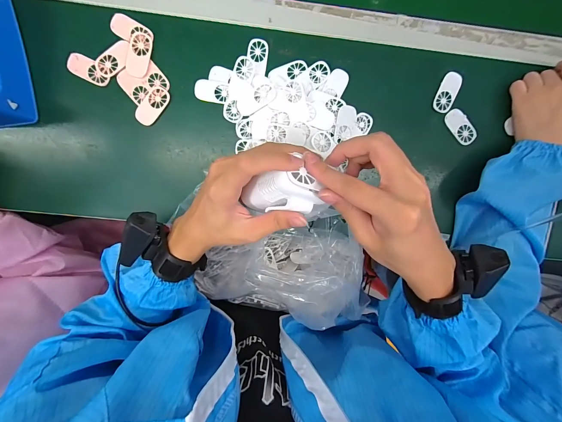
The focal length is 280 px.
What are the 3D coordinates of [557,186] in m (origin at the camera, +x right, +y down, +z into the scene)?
(0.372, -0.033, 0.377)

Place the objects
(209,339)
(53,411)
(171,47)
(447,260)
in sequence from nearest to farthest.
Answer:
(53,411)
(447,260)
(209,339)
(171,47)

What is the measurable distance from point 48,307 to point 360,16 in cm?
63.3

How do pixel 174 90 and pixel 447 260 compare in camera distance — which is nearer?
pixel 447 260

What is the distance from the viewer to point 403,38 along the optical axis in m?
0.413

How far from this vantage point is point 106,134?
0.411 meters

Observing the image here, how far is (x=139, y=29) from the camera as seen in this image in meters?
0.388

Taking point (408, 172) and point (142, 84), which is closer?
point (408, 172)

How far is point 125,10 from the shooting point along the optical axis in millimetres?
387

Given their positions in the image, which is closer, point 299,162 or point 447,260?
point 299,162

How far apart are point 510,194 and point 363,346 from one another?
28.6 cm

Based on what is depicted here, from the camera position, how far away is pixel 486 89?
1.385 ft

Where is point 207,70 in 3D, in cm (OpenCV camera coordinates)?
(-10.5, -20.1, 40.2)

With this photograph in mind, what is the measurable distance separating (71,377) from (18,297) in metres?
0.261

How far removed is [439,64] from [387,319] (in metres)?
0.378

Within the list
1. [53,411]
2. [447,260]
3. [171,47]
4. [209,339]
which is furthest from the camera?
[171,47]

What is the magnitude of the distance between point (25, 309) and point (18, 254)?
0.080 m

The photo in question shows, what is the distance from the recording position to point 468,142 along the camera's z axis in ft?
1.435

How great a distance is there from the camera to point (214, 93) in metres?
0.405

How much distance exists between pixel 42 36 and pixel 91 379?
44.2cm

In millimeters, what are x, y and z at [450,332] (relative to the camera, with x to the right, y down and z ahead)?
(175, 126, 289)

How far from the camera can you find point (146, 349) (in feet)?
0.831

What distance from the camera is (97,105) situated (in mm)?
404
